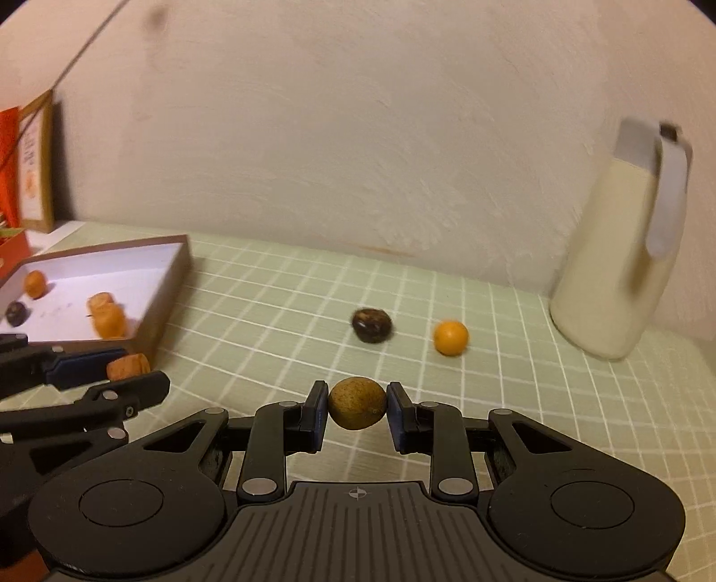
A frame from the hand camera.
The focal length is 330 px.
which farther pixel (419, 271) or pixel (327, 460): Pixel (419, 271)
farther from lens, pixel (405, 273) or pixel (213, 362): Pixel (405, 273)
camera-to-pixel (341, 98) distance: 14.5 inches
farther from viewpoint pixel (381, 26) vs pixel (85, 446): Pixel (381, 26)
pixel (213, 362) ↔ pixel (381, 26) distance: 16.8 inches
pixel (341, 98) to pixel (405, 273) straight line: 9.7 inches
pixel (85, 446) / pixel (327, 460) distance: 6.6 inches
